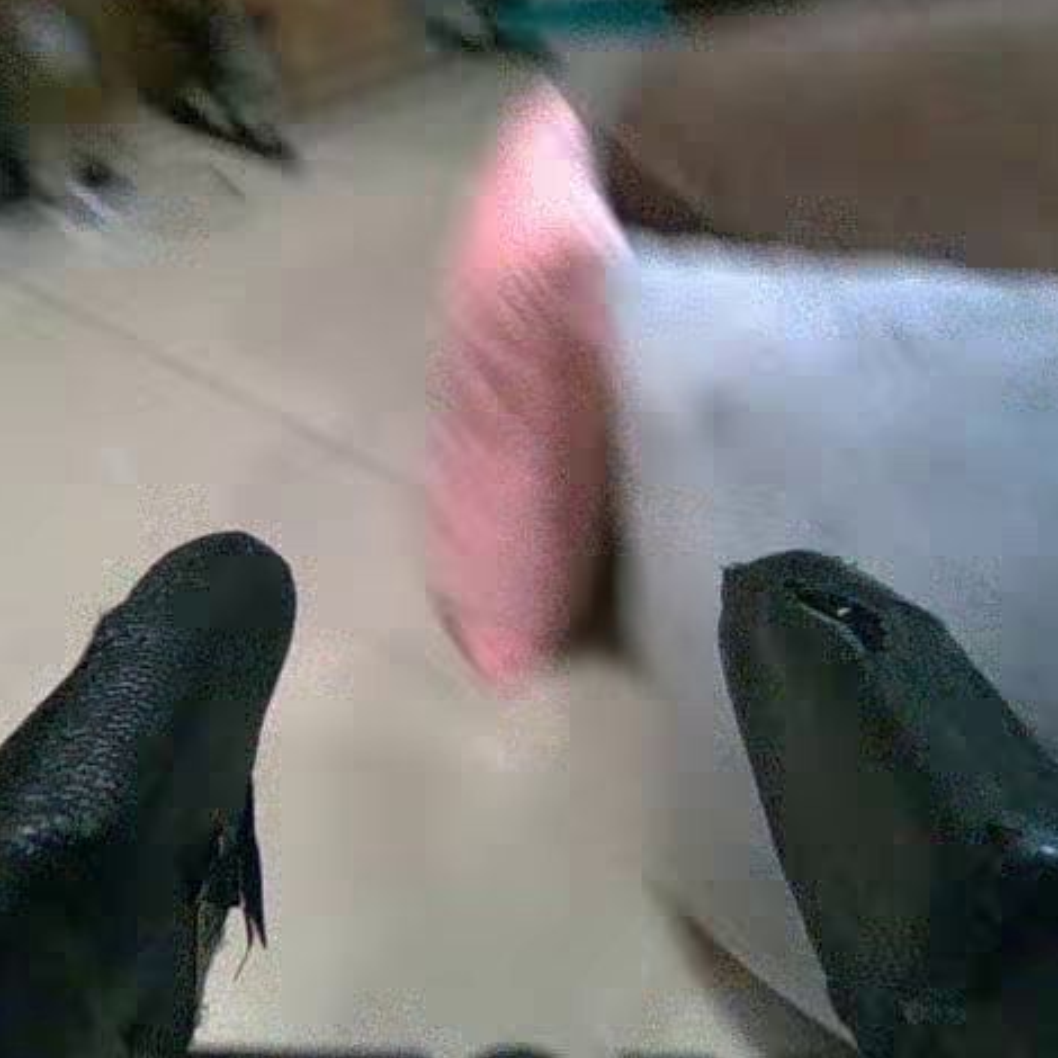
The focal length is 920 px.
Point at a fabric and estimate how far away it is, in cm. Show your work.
Location: (518, 491)
Edge pixels: (500, 680), (553, 88)
Size in pixels = √((553 − 500)² + (680 − 88)²) = 594 px
True size ≈ 41.8 cm
Distance = focal length × true size / size in pixels = 920 × 41.8 / 594 = 64.7 cm
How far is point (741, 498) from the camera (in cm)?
39.0
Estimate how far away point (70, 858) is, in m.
0.058
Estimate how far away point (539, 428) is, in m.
0.581
